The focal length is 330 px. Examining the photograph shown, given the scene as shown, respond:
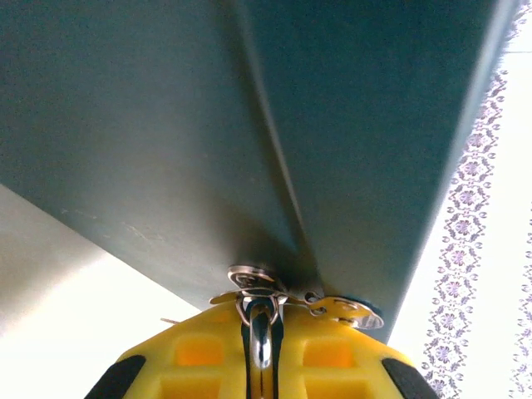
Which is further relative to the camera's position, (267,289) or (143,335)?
(143,335)

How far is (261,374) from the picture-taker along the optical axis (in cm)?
6.1

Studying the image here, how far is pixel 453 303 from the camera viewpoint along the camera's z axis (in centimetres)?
60.4

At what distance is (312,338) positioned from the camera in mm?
71

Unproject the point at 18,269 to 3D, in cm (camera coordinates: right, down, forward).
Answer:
(-6.1, 1.7, 8.2)

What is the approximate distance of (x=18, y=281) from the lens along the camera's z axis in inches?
3.24

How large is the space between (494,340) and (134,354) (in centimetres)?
70.3

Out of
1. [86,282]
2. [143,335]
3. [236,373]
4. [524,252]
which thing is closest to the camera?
[236,373]

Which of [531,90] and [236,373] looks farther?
[531,90]

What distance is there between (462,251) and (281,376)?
679 millimetres

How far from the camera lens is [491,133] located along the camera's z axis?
64.2 centimetres

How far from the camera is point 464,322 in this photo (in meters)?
0.592

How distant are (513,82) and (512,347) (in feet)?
1.646

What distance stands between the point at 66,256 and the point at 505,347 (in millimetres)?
714

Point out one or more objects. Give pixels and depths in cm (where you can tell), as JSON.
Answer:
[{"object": "padlock", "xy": [261, 342], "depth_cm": 6.3}, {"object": "clasp", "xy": [253, 279], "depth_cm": 7.9}, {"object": "box", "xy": [167, 125]}]

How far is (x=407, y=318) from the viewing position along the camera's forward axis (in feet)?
2.055

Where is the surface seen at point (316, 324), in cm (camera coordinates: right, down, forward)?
(1.3, 3.0, 7.9)

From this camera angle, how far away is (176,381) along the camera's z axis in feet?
0.193
